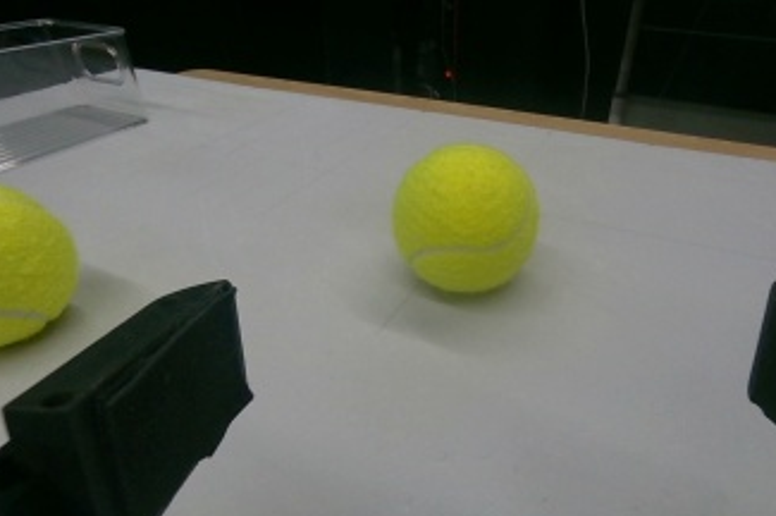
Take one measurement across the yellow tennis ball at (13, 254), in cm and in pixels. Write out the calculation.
Physical span ~ 5.8 cm
Opposite edges: (13, 189), (13, 340)
Apparent span = 340 - 189 = 151 px
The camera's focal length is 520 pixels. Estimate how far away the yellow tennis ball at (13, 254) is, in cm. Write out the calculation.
Distance = focal length * physical span / apparent span = 520 * 5.8 / 151 = 20.0 cm
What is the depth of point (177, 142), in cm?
40.2
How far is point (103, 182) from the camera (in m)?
0.339
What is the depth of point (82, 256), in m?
0.267
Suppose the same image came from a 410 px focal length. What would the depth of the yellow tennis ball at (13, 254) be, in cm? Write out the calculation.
Distance = focal length * physical span / apparent span = 410 * 5.8 / 151 = 15.7 cm
